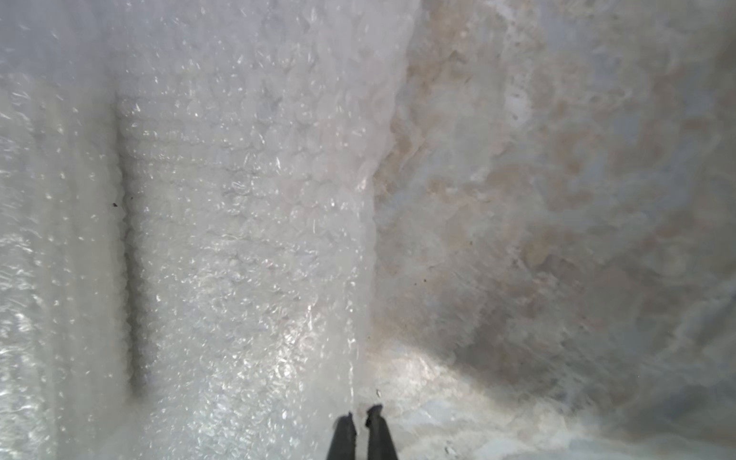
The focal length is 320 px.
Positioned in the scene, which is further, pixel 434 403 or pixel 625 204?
pixel 434 403

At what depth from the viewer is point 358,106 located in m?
0.117

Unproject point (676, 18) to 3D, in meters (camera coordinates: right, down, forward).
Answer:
(0.076, -0.048, 0.080)

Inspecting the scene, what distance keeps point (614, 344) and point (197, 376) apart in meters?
0.168

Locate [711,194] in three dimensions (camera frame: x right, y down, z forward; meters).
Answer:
(0.087, -0.008, 0.079)

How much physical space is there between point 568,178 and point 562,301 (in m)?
0.035

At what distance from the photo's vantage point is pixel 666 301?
85 millimetres

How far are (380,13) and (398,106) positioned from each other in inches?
1.13

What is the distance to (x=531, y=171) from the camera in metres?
0.097

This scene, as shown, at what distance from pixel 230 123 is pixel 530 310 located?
0.419 ft

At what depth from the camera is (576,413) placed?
0.097 meters

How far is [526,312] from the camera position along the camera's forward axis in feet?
0.333

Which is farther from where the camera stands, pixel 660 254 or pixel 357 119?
pixel 357 119

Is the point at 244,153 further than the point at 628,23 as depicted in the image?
Yes

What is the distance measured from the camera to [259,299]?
13.2 centimetres

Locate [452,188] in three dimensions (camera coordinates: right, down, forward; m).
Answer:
(0.028, -0.013, 0.108)

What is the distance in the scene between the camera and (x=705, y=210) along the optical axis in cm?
8.0

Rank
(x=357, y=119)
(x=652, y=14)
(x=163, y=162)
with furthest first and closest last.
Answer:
(x=163, y=162) → (x=357, y=119) → (x=652, y=14)

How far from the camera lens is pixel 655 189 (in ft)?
0.277

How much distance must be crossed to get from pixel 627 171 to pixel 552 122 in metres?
0.024

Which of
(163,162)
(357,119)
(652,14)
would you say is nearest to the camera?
(652,14)

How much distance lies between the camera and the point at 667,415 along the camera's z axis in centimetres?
8.7
